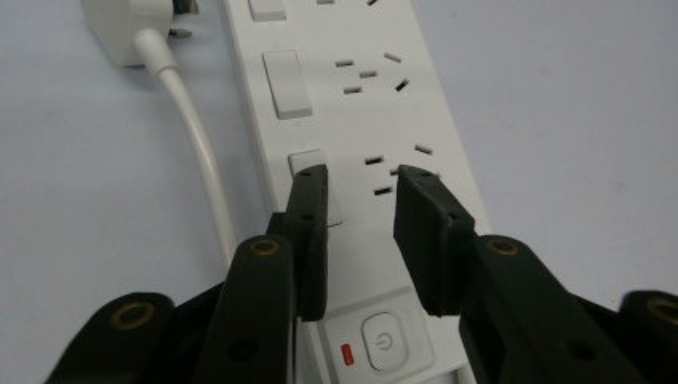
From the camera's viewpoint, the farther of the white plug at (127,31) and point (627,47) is point (627,47).
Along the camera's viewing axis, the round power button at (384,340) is 12.0 cm out.
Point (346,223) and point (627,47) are 24.5 cm apart.
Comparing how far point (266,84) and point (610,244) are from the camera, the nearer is point (266,84).
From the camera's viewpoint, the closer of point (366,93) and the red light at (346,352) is the red light at (346,352).
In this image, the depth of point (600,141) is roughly 20.6 cm.
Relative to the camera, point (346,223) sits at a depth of 12.9 cm.
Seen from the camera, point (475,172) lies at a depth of 17.8 cm.
